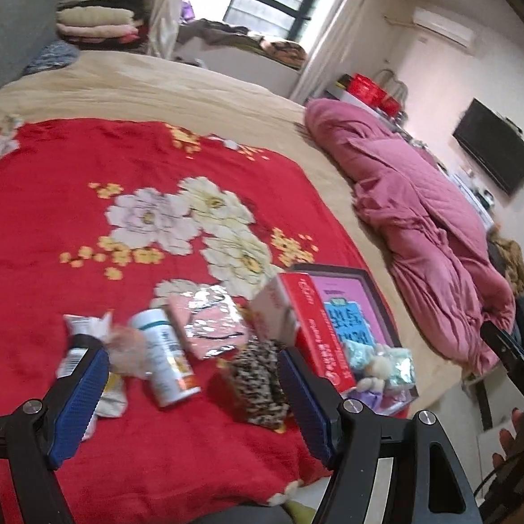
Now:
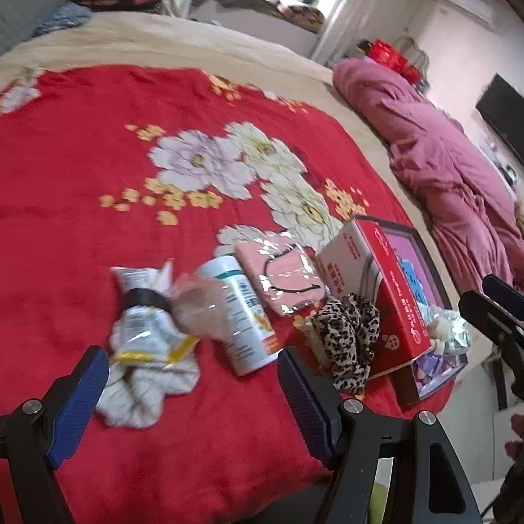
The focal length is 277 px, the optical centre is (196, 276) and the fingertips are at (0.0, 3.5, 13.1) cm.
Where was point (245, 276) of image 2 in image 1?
[170, 325]
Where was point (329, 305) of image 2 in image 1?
[244, 350]
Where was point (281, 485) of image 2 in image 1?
[194, 499]
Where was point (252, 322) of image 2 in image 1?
[170, 365]
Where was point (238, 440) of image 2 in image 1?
[156, 458]
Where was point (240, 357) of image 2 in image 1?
[161, 391]
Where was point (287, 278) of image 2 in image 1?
[211, 327]
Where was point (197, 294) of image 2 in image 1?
[121, 341]
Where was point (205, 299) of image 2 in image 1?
[127, 346]
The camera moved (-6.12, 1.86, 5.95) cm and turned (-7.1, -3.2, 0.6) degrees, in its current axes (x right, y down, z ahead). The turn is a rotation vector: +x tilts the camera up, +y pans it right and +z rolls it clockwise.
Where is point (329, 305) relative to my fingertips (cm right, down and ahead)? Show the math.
Same point in image 1: (244, 350)
Lens distortion: too large to triangulate
Depth ≈ 26.1 cm
Right of the camera ≈ 13.8 cm
Down from the camera ≈ 3.0 cm
From the fingertips = (right, down, depth) − fingertips = (13.8, 3.0, 26.1) − (0.0, 3.5, 13.1) = (13.8, -0.5, 13.0) cm
Between the fingers? no
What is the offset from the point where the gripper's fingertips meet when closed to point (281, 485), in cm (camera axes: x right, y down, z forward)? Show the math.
Same point in image 1: (194, 499)
Lens distortion: too large to triangulate
Depth ≈ 18.6 cm
Right of the camera ≈ 7.6 cm
Down from the camera ≈ 18.6 cm
From the fingertips = (right, down, depth) − fingertips = (7.6, 18.6, 18.6) − (0.0, 3.5, 13.1) = (7.6, 15.1, 5.5) cm
Between the fingers? no
